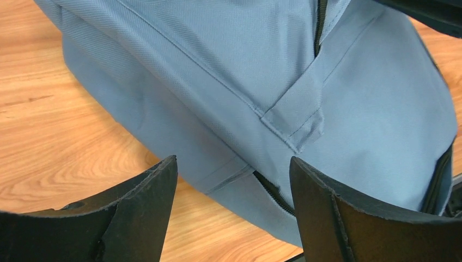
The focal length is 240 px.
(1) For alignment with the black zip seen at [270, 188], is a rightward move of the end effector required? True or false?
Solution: true
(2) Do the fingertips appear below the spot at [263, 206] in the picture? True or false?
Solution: false
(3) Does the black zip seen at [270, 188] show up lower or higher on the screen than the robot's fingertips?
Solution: lower
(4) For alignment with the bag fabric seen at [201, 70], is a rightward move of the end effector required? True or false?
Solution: false
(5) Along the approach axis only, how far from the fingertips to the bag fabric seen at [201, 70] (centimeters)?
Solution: ~5.1 centimeters
